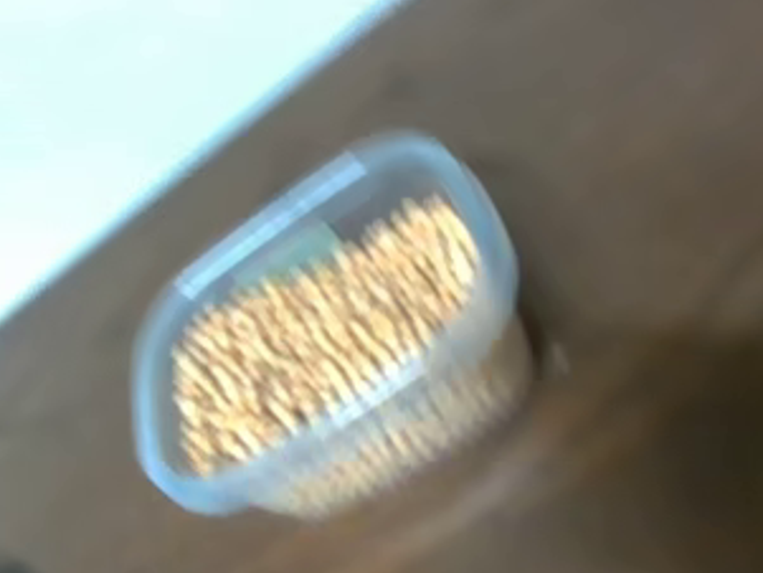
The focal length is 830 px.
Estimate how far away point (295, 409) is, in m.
0.315
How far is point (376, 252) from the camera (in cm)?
34.4
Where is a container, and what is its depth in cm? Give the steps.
Pixel: (439, 396)
Endpoints: (145, 470), (503, 231)
Size in pixels = sqrt((503 - 145)^2 + (470 - 231)^2) = 430 px
True size: about 15.9 cm
Distance = focal length * true size / size in pixels = 830 * 15.9 / 430 = 30.7 cm
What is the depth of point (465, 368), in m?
0.264
